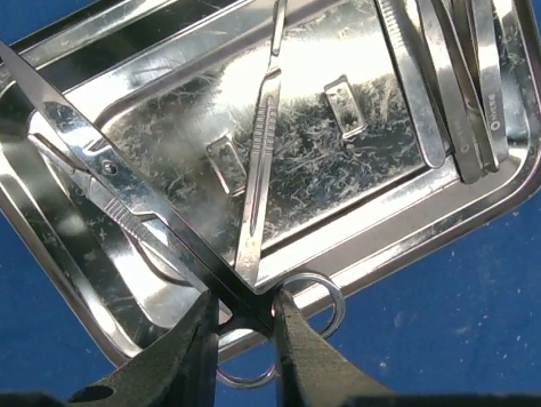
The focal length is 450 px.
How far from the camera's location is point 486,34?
0.665 ft

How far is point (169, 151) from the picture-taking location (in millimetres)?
200

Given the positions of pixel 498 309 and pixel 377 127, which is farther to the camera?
pixel 498 309

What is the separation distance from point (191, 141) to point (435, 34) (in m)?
0.12

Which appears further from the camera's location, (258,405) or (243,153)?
(258,405)

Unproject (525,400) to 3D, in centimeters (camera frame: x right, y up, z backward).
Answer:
(1.9, -1.5, -3.3)

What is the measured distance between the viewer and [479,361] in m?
0.25

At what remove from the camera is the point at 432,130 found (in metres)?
0.22

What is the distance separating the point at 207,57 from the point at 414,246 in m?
0.14

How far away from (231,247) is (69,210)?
0.07m

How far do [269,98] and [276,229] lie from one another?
61 millimetres

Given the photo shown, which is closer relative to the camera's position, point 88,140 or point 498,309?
point 88,140

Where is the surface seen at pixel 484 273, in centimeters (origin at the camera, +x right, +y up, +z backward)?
(11.7, -3.8, -24.0)

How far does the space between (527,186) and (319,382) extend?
0.665 feet

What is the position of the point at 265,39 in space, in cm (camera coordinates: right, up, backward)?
(-0.2, 7.1, -19.5)

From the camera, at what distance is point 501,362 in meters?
0.26

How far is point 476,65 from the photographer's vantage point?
0.681 ft

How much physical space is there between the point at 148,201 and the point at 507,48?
0.18 m

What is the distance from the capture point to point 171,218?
133 mm

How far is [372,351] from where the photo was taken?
9.44 inches

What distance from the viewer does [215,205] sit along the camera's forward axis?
8.21 inches

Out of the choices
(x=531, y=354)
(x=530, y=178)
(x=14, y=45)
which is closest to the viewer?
(x=14, y=45)

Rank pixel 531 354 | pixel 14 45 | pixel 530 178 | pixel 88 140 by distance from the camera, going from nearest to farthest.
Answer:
pixel 88 140 < pixel 14 45 < pixel 530 178 < pixel 531 354
